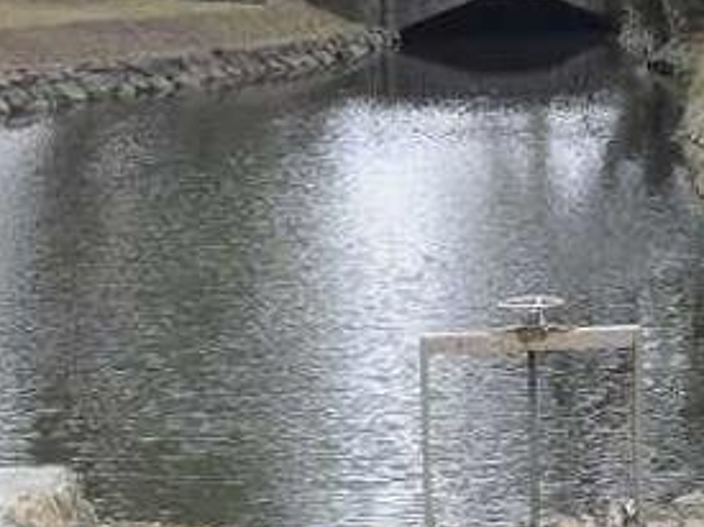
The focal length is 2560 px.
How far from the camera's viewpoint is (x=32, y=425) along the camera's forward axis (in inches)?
688

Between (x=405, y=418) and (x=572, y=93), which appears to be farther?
(x=572, y=93)

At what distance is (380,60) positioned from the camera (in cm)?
4655

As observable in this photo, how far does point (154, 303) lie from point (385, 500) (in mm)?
7092

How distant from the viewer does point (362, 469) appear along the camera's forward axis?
16023 mm

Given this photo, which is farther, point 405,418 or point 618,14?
point 618,14

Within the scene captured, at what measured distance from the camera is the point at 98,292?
2267 cm

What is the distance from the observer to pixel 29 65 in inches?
1533

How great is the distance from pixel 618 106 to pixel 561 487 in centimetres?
2320

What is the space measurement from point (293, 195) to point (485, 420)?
1178cm

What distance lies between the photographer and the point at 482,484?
15.5 metres

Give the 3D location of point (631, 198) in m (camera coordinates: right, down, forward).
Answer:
(3.07, -0.72, 28.10)

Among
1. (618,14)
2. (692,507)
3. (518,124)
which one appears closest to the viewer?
(692,507)

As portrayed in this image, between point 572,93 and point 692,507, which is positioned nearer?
point 692,507

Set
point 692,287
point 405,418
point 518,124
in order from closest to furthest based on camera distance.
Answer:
point 405,418
point 692,287
point 518,124

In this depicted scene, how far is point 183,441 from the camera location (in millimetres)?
16963

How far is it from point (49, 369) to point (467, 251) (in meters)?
6.01

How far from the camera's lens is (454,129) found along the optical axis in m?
35.5

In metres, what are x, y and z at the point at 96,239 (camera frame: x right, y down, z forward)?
(-2.52, -0.24, 25.89)

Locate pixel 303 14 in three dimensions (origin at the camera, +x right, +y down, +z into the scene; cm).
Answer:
(-86, -450, 4660)

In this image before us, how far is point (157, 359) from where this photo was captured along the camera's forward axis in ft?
64.2

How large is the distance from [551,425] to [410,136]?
57.7 feet

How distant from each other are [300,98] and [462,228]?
14.3 m
